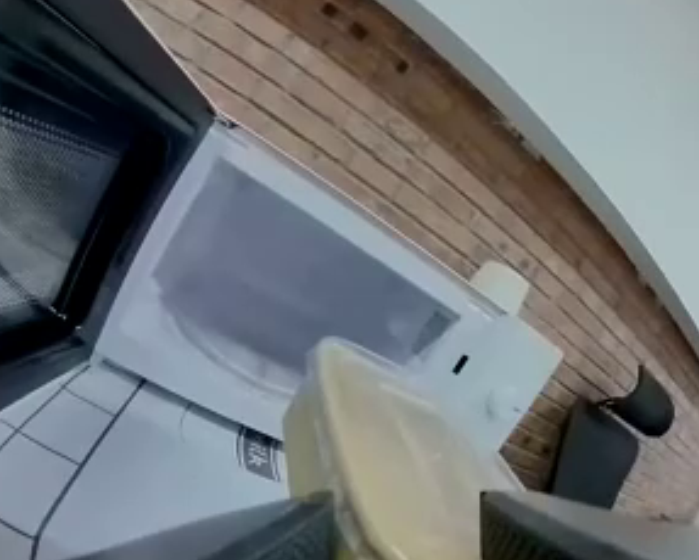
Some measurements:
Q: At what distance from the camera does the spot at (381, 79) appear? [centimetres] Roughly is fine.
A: 75
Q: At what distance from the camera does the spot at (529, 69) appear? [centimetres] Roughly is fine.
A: 66
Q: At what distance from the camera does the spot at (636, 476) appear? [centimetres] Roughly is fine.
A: 118
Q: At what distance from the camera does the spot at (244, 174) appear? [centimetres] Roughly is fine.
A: 31
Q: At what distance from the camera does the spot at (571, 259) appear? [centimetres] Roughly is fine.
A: 91
